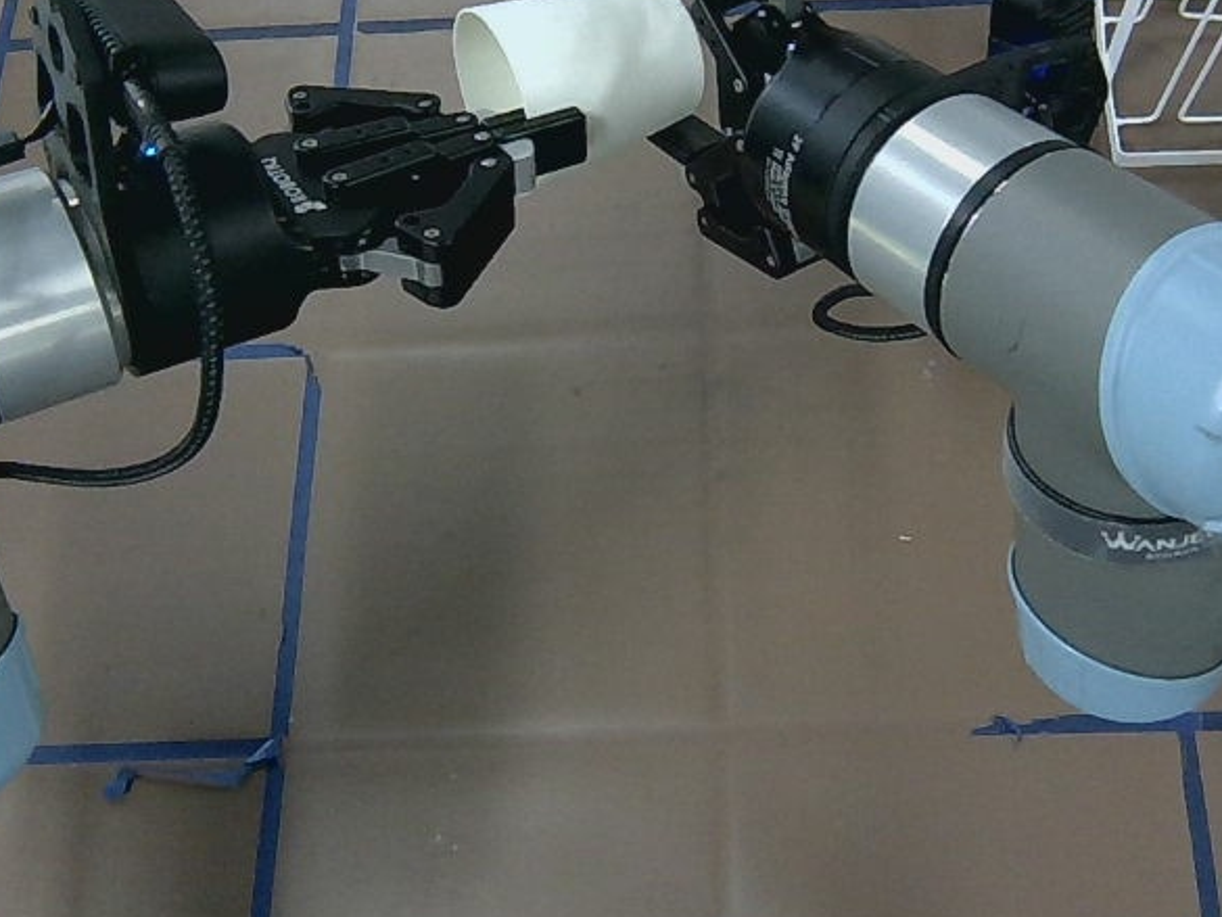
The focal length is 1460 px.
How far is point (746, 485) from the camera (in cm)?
84.3
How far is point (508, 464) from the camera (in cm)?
85.9
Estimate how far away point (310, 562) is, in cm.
83.9
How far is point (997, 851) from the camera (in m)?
0.76
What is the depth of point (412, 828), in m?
0.78
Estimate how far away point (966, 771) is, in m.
0.77
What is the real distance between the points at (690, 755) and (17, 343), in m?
0.45
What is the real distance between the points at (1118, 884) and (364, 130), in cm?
53.2
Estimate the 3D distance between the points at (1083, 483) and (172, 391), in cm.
63.0
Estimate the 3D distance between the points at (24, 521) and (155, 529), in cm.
7.9
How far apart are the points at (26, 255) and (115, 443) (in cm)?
46.7
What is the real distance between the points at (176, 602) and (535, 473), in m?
0.22
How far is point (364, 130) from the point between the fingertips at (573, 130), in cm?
8.2
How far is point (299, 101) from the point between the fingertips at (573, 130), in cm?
10.3
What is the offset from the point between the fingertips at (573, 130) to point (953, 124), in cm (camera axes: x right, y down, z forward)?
12.6, 1.5, -10.7
